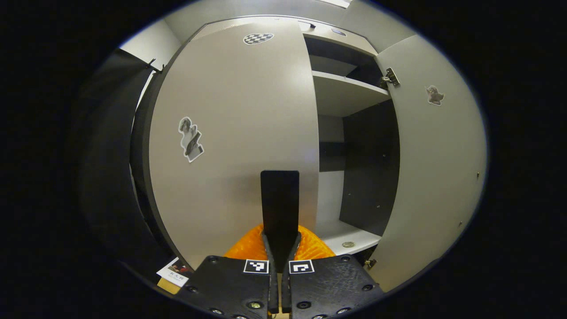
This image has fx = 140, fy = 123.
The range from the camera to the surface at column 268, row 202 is 11.3 cm.
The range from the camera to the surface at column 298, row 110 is 17.2 cm.
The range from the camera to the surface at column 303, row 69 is 17.3 cm.
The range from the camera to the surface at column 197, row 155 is 15.2 cm.
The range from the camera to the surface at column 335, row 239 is 33.6 cm.
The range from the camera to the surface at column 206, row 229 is 15.5 cm.
